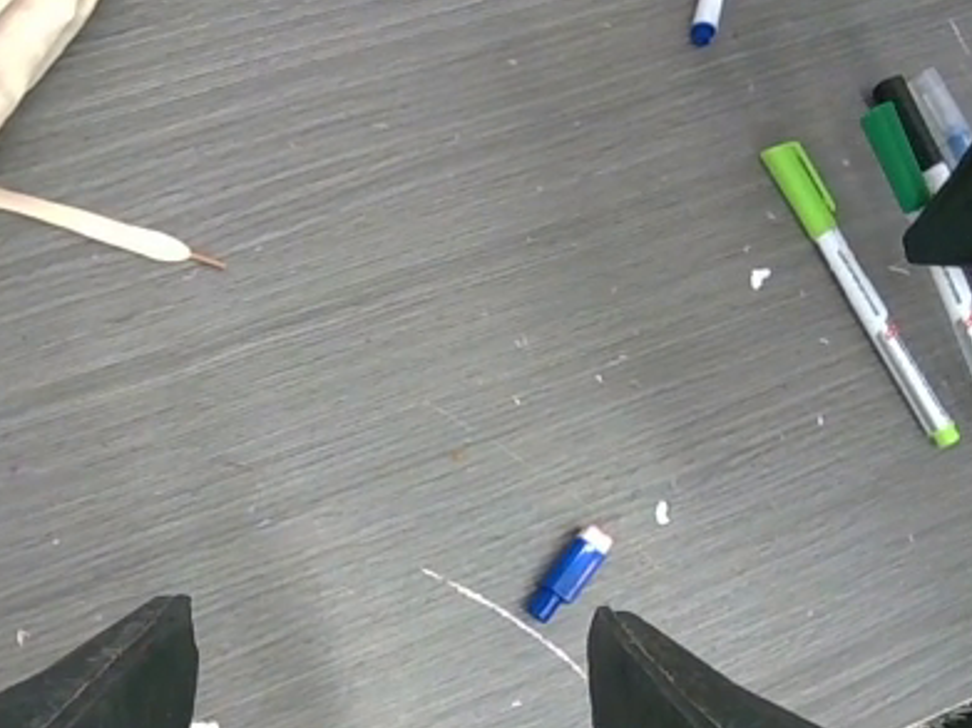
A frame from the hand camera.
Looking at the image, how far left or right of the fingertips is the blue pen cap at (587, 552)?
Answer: 6.9 centimeters to the right
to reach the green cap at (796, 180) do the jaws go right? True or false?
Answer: true
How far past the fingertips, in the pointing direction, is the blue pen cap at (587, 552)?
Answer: 13.2 centimeters
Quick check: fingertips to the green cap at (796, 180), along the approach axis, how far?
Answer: 26.9 centimeters
